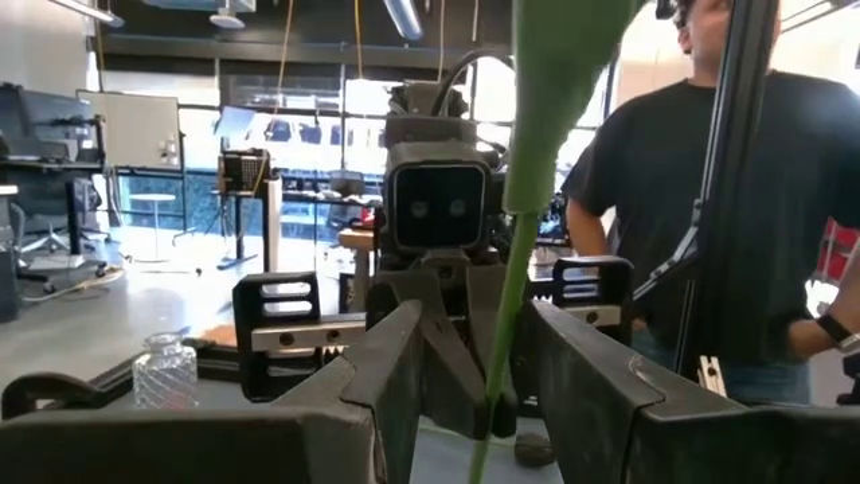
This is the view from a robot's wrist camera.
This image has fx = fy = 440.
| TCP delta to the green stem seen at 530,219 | right: 0.4 inches, then up: 1.2 inches, then back: 0.4 inches |
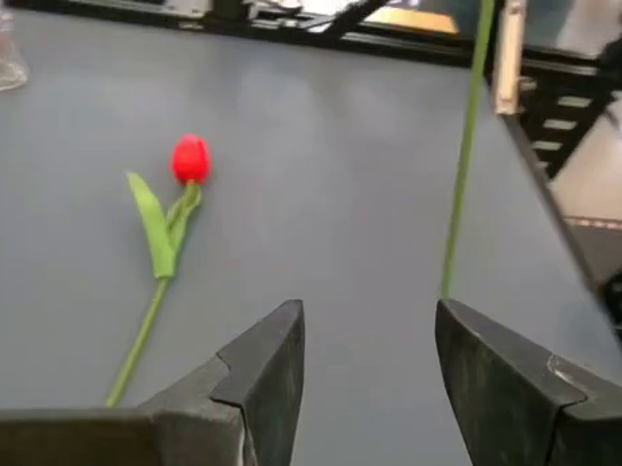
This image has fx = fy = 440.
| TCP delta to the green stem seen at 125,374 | left: 5.5 inches, then down: 4.5 inches, then forward: 5.2 inches |
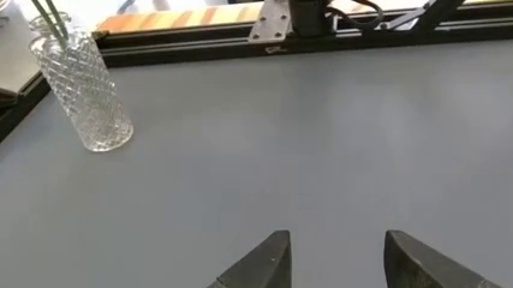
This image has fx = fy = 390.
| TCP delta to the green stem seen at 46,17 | left: 9.5 inches, then up: 3.0 inches, then forward: 10.9 inches |
